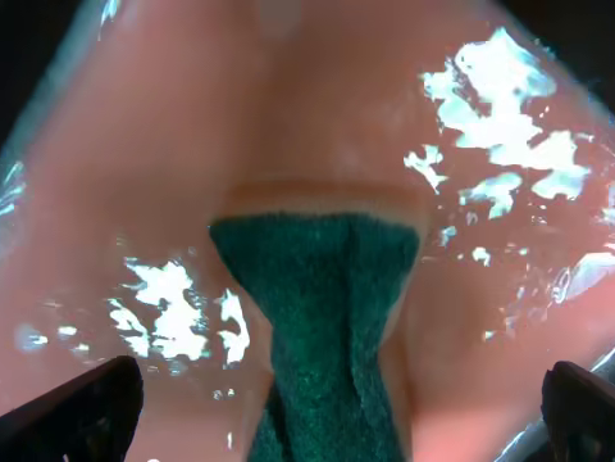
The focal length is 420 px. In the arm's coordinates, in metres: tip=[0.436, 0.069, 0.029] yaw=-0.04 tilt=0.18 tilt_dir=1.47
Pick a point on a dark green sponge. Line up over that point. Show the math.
Dark green sponge: pixel (320, 265)
Where the gripper would land: (339, 344)
Gap right in the image ≈ -0.005 m
Gap up in the image ≈ 0.022 m
Image right, in the arm's axes = (cos(yaw), sin(yaw)) = (cos(-0.04), sin(-0.04)) = (0.999, -0.040)
Image up, in the arm's axes = (-sin(yaw), cos(yaw)) = (0.040, 0.999)
Move = gap right × image right + gap up × image up = -0.005 × (0.999, -0.040) + 0.022 × (0.040, 0.999) = (-0.004, 0.022) m
Goal = tip + move = (0.436, 0.069) + (-0.004, 0.022) = (0.432, 0.091) m
Length of the move = √((-0.004)² + 0.022²) = 0.022 m
Lined up before moving (within 0.02 m)? 0.022 ≥ 0.02, so no
